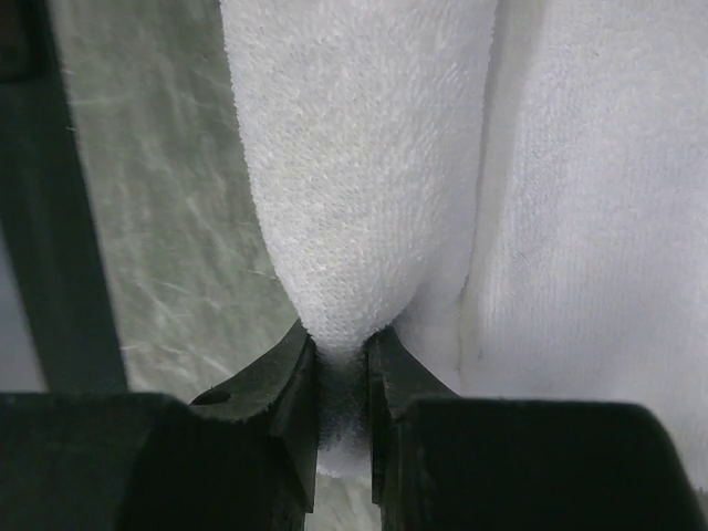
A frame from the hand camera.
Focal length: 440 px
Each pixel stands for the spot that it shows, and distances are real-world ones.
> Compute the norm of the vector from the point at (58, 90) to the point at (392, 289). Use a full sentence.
The vector from the point at (58, 90) to the point at (392, 289) has a length of 25.9 centimetres.
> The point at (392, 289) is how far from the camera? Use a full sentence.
Looking through the camera, the point at (392, 289) is about 10.9 centimetres away.
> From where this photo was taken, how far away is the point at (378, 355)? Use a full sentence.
As far as I can tell, the point at (378, 355) is 10.0 centimetres from the camera.
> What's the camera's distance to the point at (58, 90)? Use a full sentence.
The z-distance from the camera to the point at (58, 90) is 25.3 centimetres.
